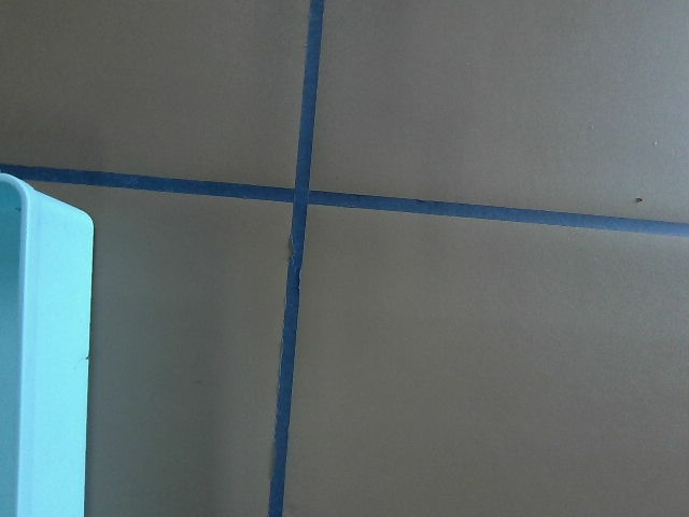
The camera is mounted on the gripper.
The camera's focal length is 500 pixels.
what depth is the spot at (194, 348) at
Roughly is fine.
about 0.35 meters
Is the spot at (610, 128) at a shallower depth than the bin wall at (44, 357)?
no
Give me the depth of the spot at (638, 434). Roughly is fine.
about 0.38 meters
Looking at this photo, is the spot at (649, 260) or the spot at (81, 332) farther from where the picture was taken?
the spot at (649, 260)
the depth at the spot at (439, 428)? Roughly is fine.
about 0.37 meters
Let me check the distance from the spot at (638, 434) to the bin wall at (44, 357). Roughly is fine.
about 0.42 meters
